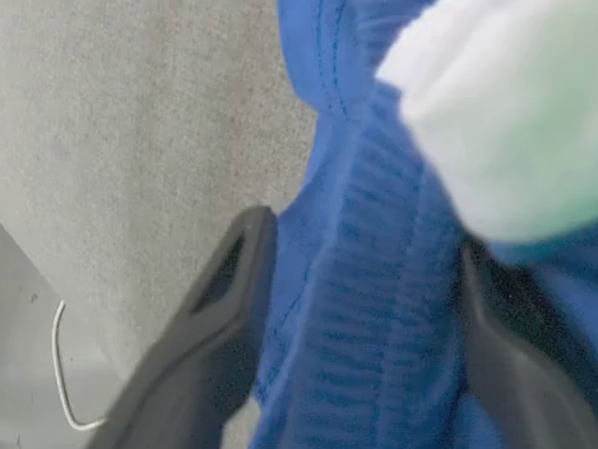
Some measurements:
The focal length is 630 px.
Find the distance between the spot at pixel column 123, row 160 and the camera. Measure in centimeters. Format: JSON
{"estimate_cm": 28.3}
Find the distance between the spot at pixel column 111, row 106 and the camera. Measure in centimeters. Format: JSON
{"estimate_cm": 29.7}
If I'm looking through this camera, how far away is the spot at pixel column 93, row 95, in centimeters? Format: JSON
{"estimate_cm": 31.6}
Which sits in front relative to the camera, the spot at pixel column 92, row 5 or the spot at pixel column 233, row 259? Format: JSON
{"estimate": "spot at pixel column 233, row 259"}
